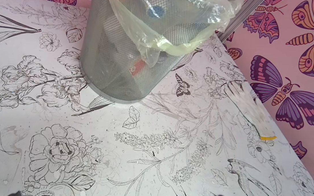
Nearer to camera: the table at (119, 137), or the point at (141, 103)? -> the table at (119, 137)
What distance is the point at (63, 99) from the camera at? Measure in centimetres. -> about 39.7 cm
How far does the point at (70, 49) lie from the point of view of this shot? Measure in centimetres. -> about 47.9 cm
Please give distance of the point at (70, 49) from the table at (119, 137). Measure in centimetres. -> about 25.8 cm
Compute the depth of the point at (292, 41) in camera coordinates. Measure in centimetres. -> about 79.3 cm
